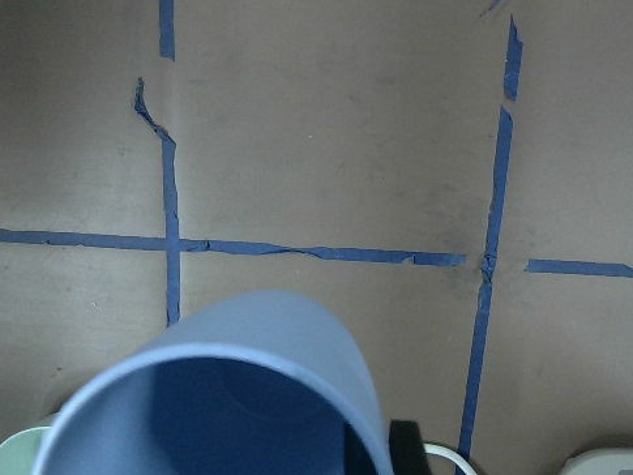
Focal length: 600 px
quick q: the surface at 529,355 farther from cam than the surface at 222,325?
Yes.
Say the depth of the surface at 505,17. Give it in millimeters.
Somewhere near 399 mm.
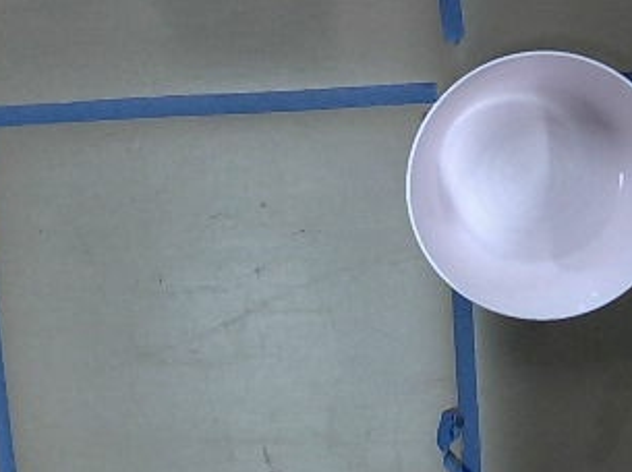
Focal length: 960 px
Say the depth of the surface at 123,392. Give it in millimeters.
Somewhere near 510 mm.
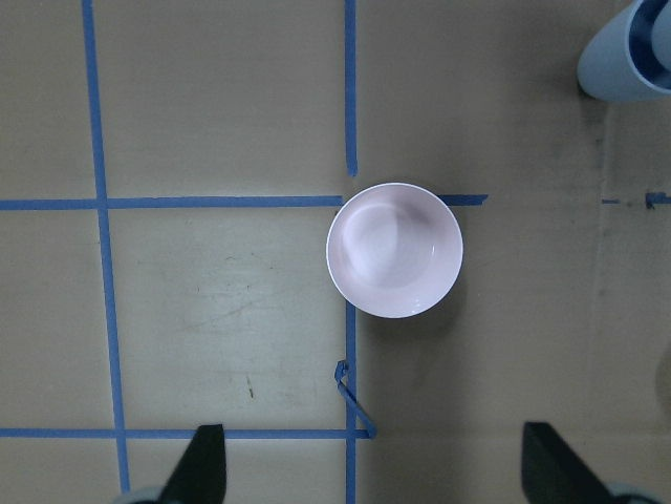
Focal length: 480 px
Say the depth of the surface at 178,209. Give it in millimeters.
Somewhere near 467 mm.
